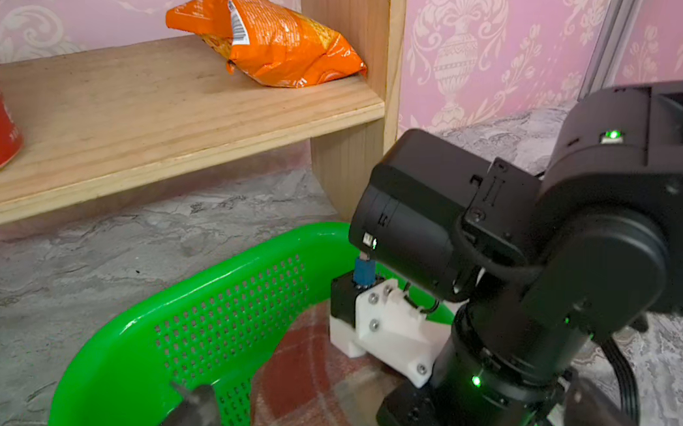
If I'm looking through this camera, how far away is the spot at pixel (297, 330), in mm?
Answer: 348 millimeters
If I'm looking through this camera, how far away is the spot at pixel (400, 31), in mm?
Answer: 331 millimeters
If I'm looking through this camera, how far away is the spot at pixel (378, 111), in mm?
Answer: 372 millimeters
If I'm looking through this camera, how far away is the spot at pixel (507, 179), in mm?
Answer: 202 millimeters
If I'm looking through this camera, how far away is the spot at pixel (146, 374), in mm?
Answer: 374 millimeters
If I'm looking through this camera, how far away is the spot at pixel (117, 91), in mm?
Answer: 384 millimeters
